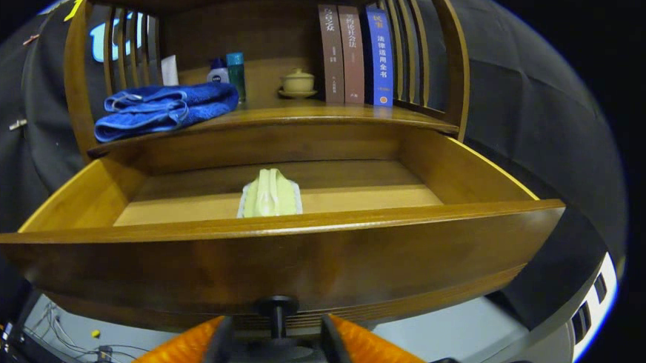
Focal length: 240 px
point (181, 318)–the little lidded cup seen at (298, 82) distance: 0.51 meters
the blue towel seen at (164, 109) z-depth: 0.25 meters
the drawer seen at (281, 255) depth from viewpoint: 0.11 meters
